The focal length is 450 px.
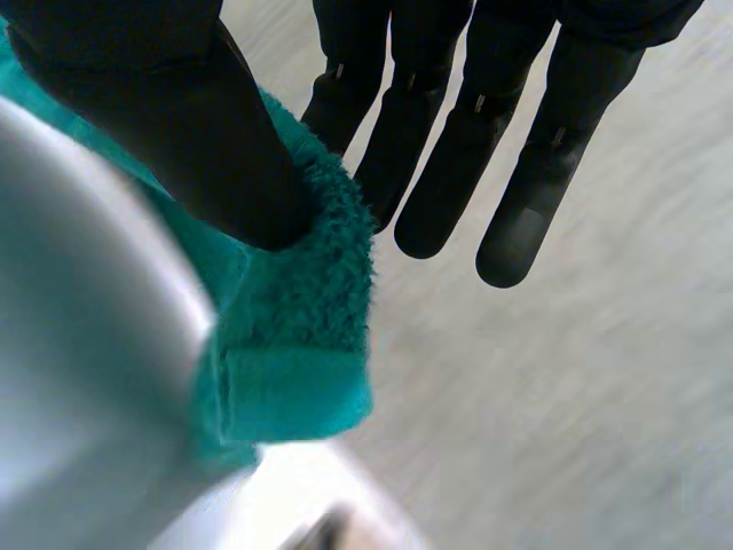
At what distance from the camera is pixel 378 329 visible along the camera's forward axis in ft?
1.824

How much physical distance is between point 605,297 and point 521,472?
8.93 inches

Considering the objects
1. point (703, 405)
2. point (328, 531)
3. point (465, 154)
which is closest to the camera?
point (465, 154)

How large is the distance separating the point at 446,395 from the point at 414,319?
100 mm

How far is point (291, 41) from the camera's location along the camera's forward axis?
57.8cm

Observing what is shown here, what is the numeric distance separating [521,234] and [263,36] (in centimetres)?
57.8

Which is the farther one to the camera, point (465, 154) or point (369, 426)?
point (369, 426)

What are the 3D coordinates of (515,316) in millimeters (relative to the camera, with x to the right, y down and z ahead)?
(180, 53, 528)

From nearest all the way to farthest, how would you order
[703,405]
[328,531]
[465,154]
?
[465,154] < [328,531] < [703,405]

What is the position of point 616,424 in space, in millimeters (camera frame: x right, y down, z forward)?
(290, 175, 511)

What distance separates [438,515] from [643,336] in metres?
0.318

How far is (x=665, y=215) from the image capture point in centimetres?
49.7

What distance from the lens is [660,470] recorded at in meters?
0.505

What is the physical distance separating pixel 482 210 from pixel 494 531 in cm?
38.4

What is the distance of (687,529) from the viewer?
503 millimetres

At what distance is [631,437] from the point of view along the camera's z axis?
0.509 m

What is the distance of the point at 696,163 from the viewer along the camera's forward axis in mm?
490

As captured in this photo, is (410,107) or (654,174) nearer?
(410,107)

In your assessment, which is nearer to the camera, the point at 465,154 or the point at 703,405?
the point at 465,154

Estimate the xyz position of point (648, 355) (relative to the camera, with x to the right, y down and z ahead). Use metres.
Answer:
(0.323, 0.095, 0.504)

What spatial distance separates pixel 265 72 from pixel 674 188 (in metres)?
0.509

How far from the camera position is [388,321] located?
554mm

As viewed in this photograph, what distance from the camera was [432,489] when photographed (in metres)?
0.545
